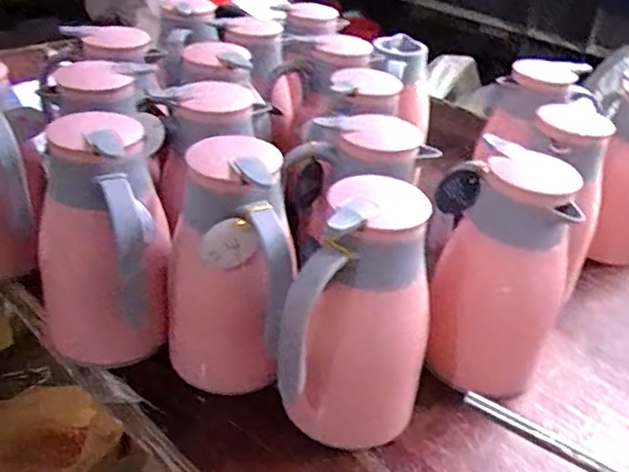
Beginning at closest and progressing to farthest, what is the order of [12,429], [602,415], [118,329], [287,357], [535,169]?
1. [287,357]
2. [535,169]
3. [602,415]
4. [118,329]
5. [12,429]

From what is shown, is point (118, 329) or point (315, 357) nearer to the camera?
point (315, 357)

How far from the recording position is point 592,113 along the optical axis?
2.467 feet

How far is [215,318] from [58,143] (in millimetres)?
268

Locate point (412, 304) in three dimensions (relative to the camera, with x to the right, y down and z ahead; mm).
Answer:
(87, 61, 543)

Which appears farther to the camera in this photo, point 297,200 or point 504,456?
point 297,200

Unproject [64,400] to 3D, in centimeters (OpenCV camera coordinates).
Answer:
(-55.1, 36.3, 135.0)

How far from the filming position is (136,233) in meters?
0.623

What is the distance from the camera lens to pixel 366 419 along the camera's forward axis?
60.2 cm

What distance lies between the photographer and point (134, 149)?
0.597 meters

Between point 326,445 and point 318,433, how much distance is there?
16mm

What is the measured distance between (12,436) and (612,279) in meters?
1.214

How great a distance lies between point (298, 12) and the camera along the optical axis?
100.1cm

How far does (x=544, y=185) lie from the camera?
58.2cm

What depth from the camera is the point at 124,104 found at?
0.729 m

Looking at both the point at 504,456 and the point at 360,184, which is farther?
the point at 504,456

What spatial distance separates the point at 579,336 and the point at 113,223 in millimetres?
564

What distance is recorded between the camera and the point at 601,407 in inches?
26.53

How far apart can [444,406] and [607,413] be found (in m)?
0.180

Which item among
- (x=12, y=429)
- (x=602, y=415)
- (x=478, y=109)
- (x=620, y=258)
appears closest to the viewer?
(x=602, y=415)

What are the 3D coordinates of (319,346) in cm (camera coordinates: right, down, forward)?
(0.4, 10.1, 56.0)

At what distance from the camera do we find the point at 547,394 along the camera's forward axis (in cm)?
68.2
